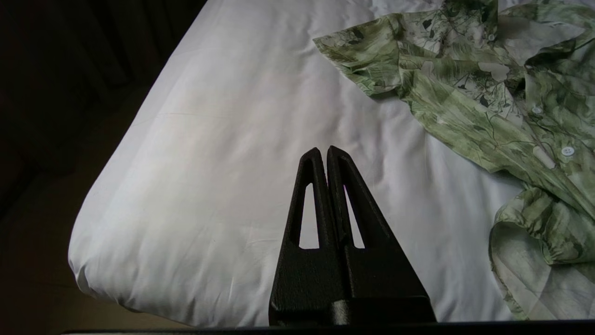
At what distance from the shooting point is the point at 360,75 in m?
0.473

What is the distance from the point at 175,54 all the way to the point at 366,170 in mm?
324

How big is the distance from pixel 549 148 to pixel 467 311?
0.806 feet

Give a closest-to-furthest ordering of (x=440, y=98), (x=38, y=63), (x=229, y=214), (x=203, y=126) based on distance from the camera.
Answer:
(x=229, y=214)
(x=203, y=126)
(x=440, y=98)
(x=38, y=63)

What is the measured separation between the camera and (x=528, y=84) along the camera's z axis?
46.3 centimetres

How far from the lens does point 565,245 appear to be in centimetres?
30.6

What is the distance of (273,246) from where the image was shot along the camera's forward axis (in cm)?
28.6

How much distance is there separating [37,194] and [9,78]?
13.43 inches

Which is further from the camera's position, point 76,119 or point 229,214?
point 76,119

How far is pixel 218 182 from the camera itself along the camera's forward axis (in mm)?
316

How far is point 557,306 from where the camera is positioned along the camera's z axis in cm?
29.0

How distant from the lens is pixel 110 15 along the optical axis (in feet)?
3.556

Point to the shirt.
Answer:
(488, 103)

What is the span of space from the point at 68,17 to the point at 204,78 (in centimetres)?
88.4

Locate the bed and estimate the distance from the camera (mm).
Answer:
(223, 139), 352 mm

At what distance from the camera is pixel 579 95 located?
464 mm

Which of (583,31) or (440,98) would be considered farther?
(583,31)

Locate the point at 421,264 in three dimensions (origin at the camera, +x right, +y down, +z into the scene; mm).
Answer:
(131, 97, 311)

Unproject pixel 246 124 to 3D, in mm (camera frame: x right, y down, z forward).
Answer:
(-63, -58, 374)
